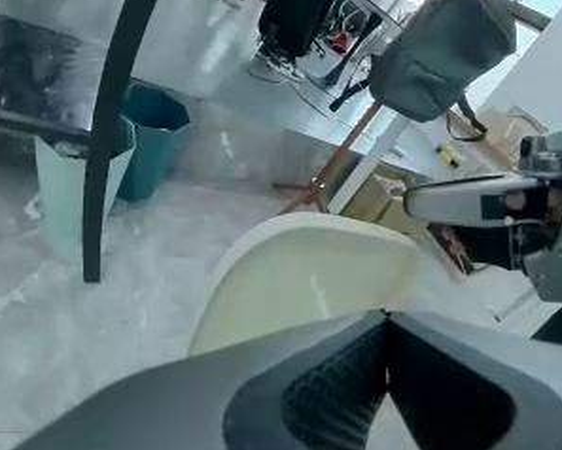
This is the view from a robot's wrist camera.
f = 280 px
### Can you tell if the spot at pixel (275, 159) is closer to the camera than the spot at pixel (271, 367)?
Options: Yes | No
No

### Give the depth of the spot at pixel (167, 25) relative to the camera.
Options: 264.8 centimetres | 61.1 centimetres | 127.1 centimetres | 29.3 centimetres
127.1 centimetres

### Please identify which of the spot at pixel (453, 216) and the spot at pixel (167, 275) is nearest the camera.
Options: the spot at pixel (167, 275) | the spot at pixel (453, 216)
the spot at pixel (453, 216)

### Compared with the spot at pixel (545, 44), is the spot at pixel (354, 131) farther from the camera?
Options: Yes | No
No

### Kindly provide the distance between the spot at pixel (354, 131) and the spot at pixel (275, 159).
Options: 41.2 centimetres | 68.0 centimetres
41.2 centimetres

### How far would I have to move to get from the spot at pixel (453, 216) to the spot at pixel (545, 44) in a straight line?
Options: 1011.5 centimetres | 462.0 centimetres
462.0 centimetres

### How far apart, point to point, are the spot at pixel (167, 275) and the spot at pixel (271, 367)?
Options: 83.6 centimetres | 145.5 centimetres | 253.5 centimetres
83.6 centimetres

